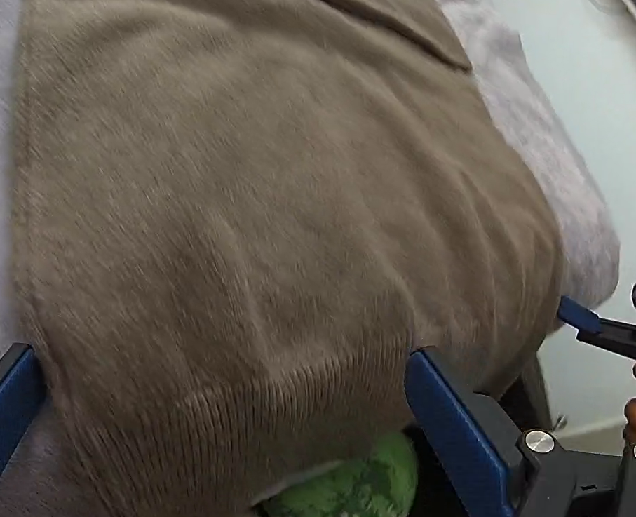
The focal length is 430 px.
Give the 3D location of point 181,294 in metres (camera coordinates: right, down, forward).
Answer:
(-0.041, 0.011, 0.127)

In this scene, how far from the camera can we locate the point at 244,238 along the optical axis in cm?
15.2

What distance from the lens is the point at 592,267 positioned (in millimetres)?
394

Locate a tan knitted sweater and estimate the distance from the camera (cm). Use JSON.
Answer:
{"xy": [235, 138], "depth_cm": 17.2}

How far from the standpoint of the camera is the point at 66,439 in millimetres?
95

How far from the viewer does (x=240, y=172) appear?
16.5cm

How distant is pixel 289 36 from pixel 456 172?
0.461ft

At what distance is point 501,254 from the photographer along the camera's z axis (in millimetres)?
257

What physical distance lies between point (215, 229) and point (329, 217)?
56mm

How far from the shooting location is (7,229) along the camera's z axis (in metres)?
0.10

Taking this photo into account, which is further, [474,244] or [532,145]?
[532,145]

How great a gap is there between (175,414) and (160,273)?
0.04m

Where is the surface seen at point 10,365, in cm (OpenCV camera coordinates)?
(-7.2, 2.8, 8.3)

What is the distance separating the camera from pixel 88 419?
0.10 meters

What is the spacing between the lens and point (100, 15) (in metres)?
0.15

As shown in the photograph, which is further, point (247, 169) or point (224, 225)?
point (247, 169)

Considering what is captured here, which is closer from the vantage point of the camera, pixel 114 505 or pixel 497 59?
pixel 114 505

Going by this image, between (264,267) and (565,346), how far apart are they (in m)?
1.63
